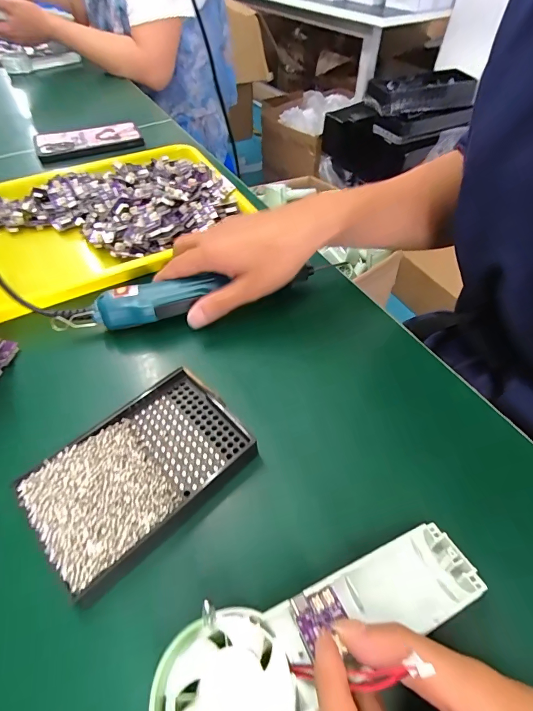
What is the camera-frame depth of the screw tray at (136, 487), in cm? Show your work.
Opposite edges: (44, 556), (226, 407)
Real span across the line of sight ≈ 15.9 cm
Span in the image = √((226 - 44)² + (556 - 407)²) = 235 px
Focal length ≈ 360 px
Depth = focal length × real span / span in the image = 360 × 15.9 / 235 = 24.4 cm
